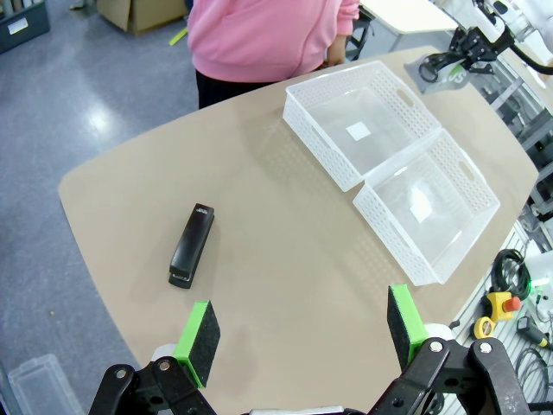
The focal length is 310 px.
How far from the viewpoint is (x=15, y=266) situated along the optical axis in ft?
3.562

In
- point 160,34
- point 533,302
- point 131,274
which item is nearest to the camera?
point 131,274

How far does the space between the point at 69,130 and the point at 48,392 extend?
1339 millimetres

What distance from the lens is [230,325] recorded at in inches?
16.54

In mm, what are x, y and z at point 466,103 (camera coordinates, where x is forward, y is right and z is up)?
(820, 594, 343)

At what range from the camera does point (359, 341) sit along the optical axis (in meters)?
0.453

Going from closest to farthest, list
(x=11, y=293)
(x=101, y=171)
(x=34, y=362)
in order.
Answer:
1. (x=101, y=171)
2. (x=34, y=362)
3. (x=11, y=293)

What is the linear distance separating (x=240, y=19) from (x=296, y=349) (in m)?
0.631

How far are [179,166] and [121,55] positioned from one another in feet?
5.951

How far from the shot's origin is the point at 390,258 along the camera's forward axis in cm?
52.6

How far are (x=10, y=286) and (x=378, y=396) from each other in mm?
1528

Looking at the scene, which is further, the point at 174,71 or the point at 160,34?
the point at 160,34

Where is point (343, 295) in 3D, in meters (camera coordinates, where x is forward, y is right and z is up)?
(0.479, 0.105, -0.132)

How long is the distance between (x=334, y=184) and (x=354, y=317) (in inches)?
9.34

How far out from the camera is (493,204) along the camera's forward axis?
0.570 metres

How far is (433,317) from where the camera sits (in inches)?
19.59

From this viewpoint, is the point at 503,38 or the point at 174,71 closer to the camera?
the point at 503,38

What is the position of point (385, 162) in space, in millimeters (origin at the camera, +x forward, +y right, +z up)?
(510, 185, 84)

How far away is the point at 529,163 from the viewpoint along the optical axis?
80.3 centimetres

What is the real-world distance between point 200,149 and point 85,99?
5.075 feet

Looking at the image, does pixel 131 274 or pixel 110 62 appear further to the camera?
pixel 110 62

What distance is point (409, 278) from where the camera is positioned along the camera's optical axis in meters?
0.519

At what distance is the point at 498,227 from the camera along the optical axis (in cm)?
63.4
